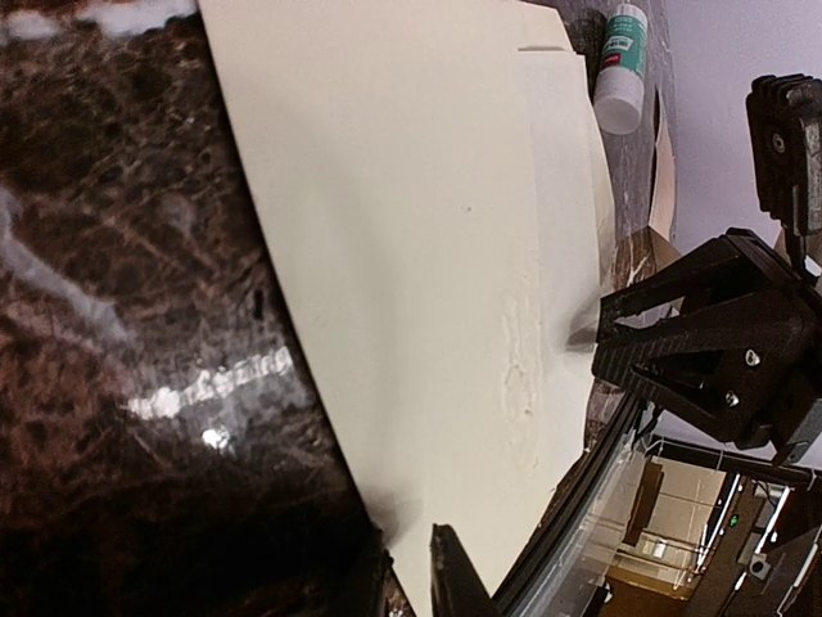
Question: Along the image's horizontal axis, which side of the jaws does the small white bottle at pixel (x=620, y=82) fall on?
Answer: Right

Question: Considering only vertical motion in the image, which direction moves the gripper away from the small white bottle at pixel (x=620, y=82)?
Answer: Down

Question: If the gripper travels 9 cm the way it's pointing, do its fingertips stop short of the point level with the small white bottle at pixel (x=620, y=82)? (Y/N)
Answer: Y

